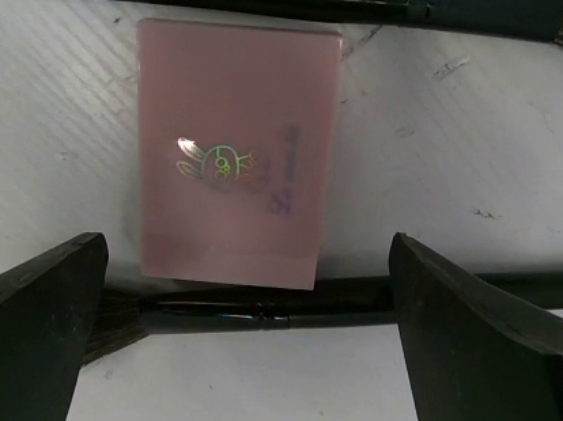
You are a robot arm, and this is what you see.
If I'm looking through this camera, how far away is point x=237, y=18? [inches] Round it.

about 5 in

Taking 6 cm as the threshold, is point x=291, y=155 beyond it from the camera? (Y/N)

Y

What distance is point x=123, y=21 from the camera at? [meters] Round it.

about 0.14 m

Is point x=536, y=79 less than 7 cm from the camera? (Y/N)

N

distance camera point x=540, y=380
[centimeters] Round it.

about 7 cm

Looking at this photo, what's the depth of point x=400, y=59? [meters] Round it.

about 0.14 m

